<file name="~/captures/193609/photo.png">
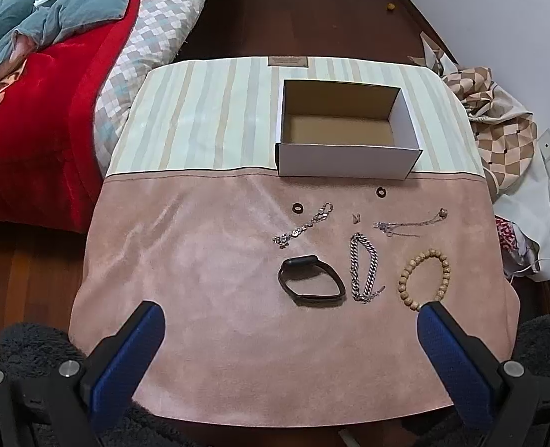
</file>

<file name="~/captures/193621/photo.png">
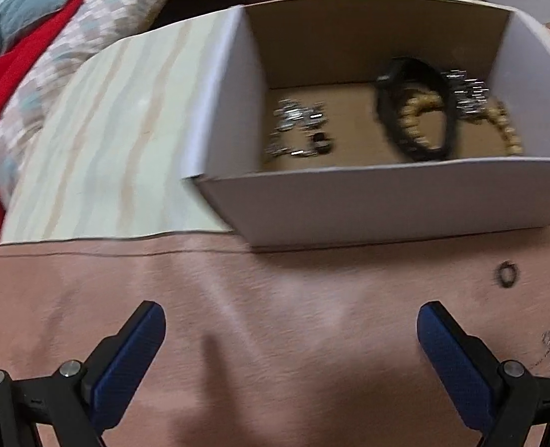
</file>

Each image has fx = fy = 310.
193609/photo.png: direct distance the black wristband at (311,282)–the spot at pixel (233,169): 18 cm.
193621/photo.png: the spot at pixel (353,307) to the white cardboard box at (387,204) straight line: 5 cm.
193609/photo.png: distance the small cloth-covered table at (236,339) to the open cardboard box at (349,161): 25 cm.
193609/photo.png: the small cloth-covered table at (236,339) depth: 32 cm.
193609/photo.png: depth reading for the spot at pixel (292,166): 38 cm.
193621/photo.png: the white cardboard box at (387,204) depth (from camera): 11 cm.
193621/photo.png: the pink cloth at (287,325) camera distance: 14 cm.
